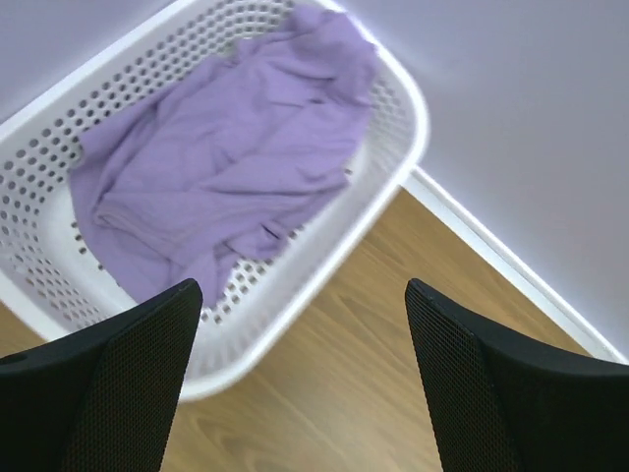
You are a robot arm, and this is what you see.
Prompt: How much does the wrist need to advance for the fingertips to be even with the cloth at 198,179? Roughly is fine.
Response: approx. 0.19 m

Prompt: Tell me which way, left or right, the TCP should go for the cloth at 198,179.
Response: left

